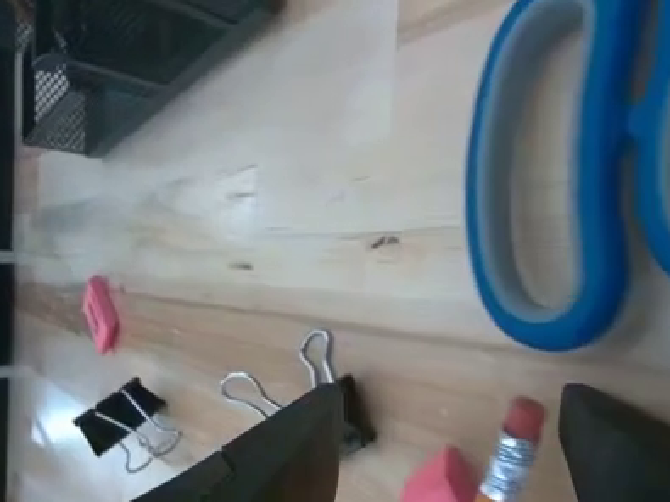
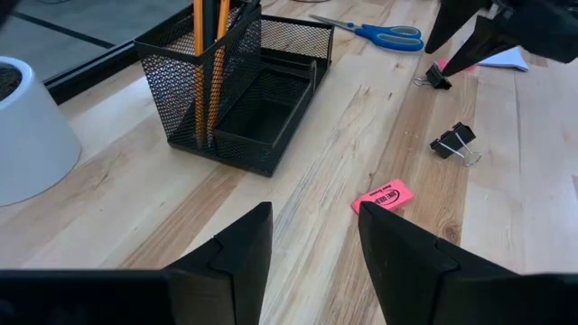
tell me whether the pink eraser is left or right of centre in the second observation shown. right
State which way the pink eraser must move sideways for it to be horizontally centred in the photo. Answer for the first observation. right
